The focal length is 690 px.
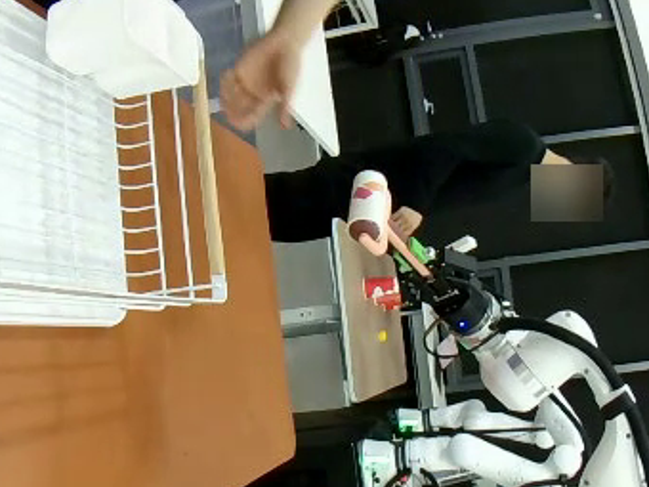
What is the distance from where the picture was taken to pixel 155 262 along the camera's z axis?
85.3 centimetres

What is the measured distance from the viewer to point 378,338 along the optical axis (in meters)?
2.61

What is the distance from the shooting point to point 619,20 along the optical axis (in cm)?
380.9

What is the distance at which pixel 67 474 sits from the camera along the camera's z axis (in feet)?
1.94

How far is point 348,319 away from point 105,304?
63.13 inches

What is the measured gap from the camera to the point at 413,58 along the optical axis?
4.24 metres

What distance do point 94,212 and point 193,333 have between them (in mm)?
263

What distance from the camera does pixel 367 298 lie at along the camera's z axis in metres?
2.51

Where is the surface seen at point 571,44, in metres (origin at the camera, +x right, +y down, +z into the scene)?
(1.500, -1.244, 3.959)

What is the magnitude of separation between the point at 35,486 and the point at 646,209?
12.801 feet

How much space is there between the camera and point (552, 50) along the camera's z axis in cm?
398.9

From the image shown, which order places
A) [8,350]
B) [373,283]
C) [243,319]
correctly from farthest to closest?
1. [373,283]
2. [243,319]
3. [8,350]

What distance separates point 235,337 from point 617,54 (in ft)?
11.96

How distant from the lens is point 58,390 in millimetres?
610

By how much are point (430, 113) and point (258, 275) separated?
3.16 m

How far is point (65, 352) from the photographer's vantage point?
634 millimetres

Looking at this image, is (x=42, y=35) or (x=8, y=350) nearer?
(x=8, y=350)

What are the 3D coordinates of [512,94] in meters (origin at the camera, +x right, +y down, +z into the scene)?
(1.130, -0.918, 4.039)

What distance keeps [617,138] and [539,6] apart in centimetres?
96.8

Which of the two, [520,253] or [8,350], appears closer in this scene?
[8,350]

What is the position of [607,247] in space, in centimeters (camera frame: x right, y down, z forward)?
(165.7, -0.5, 383.1)

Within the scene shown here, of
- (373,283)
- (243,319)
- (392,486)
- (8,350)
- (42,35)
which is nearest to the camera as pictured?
(8,350)
